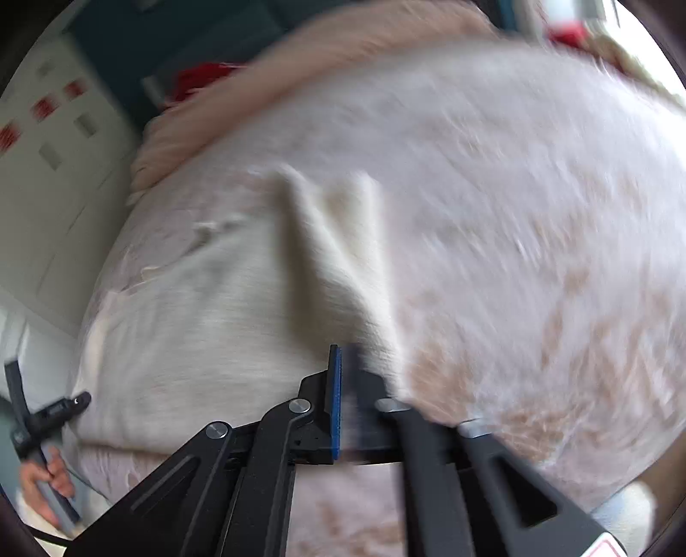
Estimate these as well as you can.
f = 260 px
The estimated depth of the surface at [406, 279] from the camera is 19 centimetres.
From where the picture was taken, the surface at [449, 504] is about 4 centimetres away.
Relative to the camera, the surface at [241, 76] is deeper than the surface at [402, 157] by 40 centimetres.
